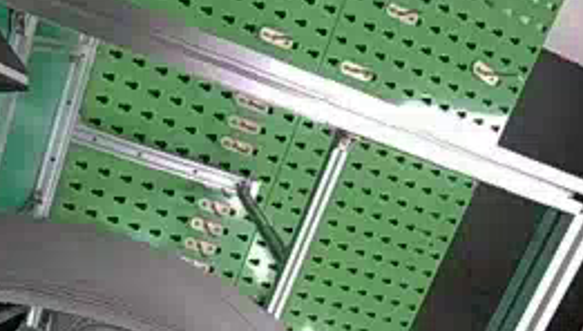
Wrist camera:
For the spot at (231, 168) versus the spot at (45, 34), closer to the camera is the spot at (45, 34).
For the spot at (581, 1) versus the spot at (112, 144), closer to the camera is the spot at (112, 144).
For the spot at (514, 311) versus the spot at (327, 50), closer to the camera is the spot at (514, 311).
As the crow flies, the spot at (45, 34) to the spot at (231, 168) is 50.1 cm.
